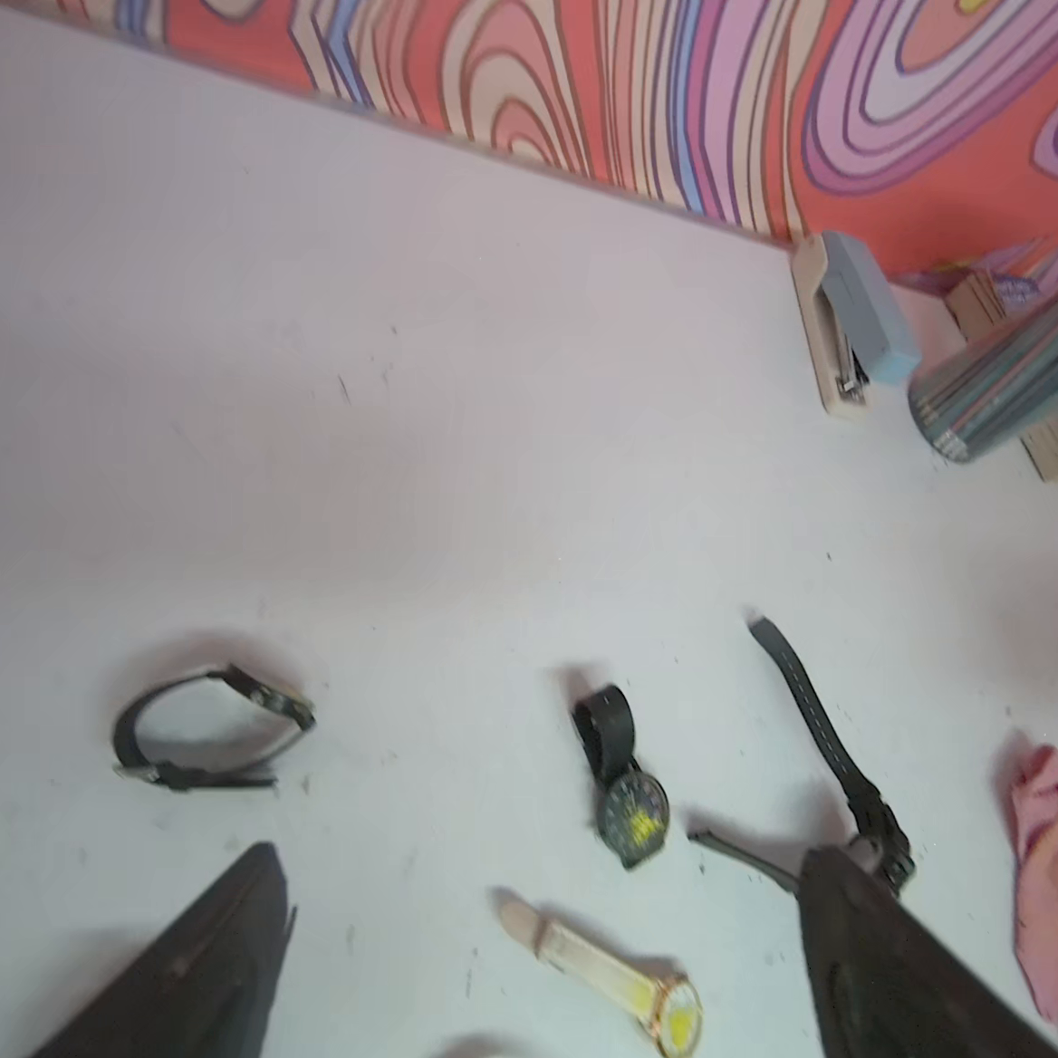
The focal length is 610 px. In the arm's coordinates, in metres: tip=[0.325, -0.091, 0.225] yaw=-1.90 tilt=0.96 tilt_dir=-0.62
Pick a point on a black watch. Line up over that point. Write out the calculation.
Black watch: pixel (632, 798)
Going straight down, the gripper lands at: (364, 852)
Gap right in the picture ≈ 0.129 m
Gap up in the picture ≈ 0.022 m
Picture right, in the arm's axes = (cos(yaw), sin(yaw)) = (cos(-1.90), sin(-1.90)) = (-0.323, -0.946)
Picture up, in the arm's axes = (-sin(yaw), cos(yaw)) = (0.946, -0.323)
Move = gap right · picture right + gap up · picture up = 0.129 · (-0.323, -0.946) + 0.022 · (0.946, -0.323) = (-0.021, -0.129) m
Target = tip + move = (0.325, -0.091) + (-0.021, -0.129) = (0.304, -0.220) m
Length of the move = √((-0.021)² + (-0.129)²) = 0.131 m
Lined up before the move (within 0.02 m)? 0.131 ≥ 0.02, so no
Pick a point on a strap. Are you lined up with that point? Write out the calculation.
Strap: pixel (873, 817)
Going straight down, the gripper lands at: (364, 852)
Gap right in the picture ≈ 0.269 m
Gap up in the picture ≈ 0.013 m
Picture right, in the arm's axes = (cos(yaw), sin(yaw)) = (cos(-1.90), sin(-1.90)) = (-0.323, -0.946)
Picture up, in the arm's axes = (-sin(yaw), cos(yaw)) = (0.946, -0.323)
Move = gap right · picture right + gap up · picture up = 0.269 · (-0.323, -0.946) + 0.013 · (0.946, -0.323) = (-0.075, -0.259) m
Target = tip + move = (0.325, -0.091) + (-0.075, -0.259) = (0.250, -0.350) m
Length of the move = √((-0.075)² + (-0.259)²) = 0.270 m
Lined up (within 0.02 m)? 0.270 ≥ 0.02, so no
